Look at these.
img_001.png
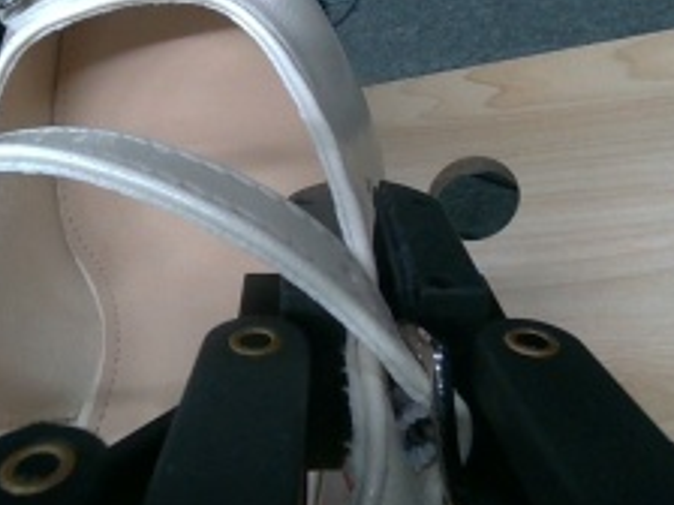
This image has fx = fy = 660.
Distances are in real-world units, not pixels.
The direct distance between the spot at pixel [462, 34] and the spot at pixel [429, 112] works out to 0.803 meters.
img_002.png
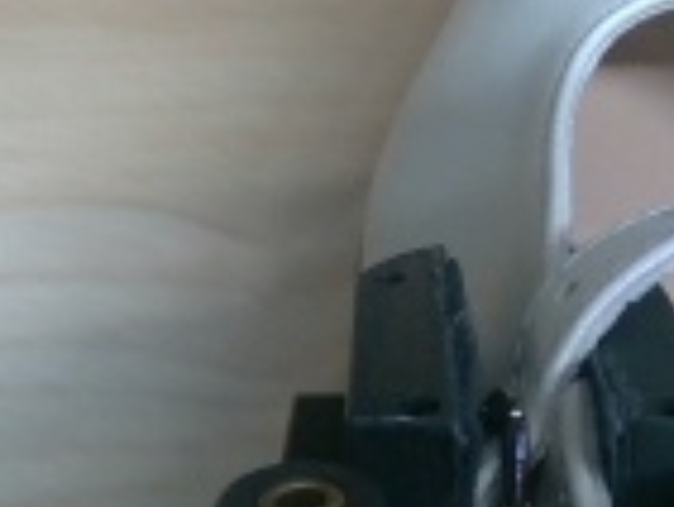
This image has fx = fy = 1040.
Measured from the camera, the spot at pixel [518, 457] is 0.090 meters away.
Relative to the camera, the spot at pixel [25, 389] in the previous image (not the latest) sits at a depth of 0.137 meters.
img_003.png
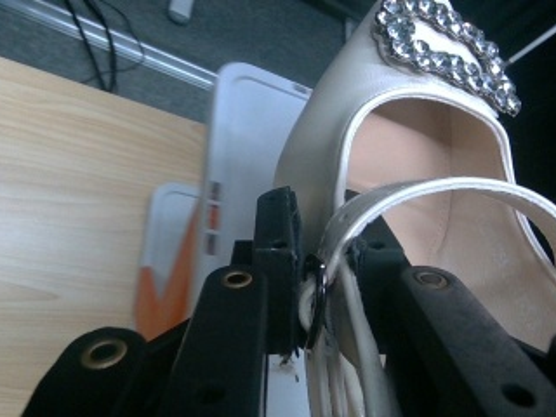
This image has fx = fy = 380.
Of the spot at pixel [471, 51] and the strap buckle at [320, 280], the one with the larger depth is the spot at pixel [471, 51].
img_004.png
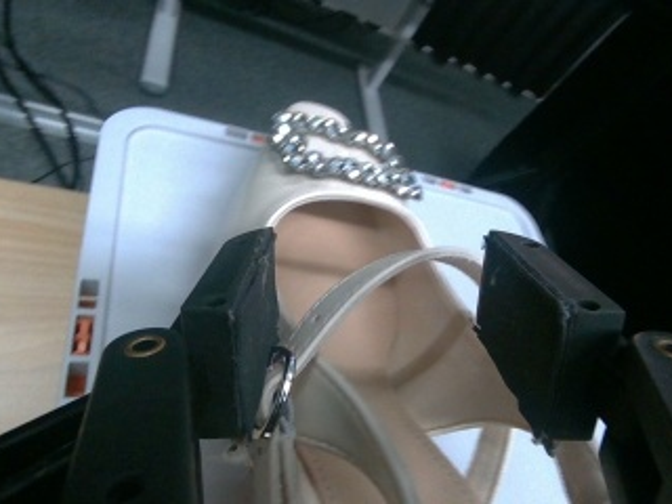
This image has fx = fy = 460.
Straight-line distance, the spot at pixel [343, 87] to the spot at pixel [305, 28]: 0.334 meters.
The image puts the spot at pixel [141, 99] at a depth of 1.254 meters.
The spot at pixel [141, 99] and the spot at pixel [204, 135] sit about 1.221 meters from each other.
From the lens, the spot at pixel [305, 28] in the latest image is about 1.861 meters away.
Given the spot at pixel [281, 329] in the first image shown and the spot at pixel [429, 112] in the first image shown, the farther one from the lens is the spot at pixel [429, 112] in the first image shown.
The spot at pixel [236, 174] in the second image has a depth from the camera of 0.191 meters.
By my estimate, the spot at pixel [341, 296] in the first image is 0.078 meters from the camera.
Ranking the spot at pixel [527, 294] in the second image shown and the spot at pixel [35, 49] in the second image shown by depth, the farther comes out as the spot at pixel [35, 49] in the second image shown.
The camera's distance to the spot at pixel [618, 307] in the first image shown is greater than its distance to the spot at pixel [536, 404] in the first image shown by 0.257 meters.
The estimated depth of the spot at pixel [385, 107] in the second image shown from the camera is 0.204 meters.
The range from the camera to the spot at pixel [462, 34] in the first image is 1.123 meters.
